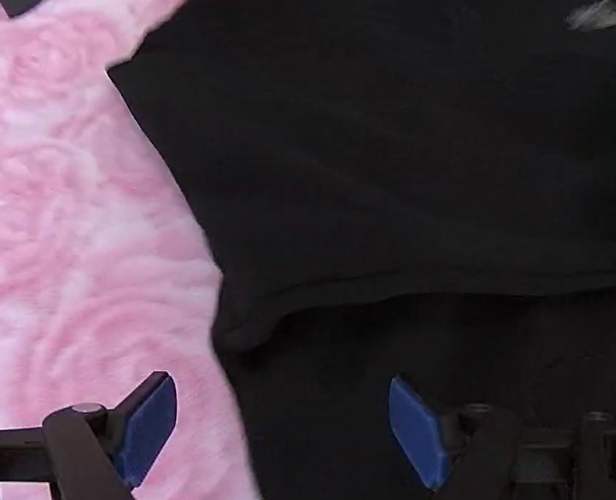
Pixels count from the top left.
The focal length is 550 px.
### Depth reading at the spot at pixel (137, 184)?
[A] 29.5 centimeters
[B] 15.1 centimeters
[A]

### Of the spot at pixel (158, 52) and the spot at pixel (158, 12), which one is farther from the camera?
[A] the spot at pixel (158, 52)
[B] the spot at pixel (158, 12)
[B]

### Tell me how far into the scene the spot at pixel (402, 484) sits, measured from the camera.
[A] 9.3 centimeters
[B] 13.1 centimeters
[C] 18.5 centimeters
[C]

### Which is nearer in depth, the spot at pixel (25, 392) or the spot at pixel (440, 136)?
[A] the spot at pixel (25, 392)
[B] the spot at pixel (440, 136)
[A]

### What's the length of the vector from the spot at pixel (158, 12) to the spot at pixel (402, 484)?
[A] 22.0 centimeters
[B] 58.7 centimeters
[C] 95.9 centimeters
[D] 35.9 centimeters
[D]

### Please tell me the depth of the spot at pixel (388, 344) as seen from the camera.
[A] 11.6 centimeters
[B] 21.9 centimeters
[B]

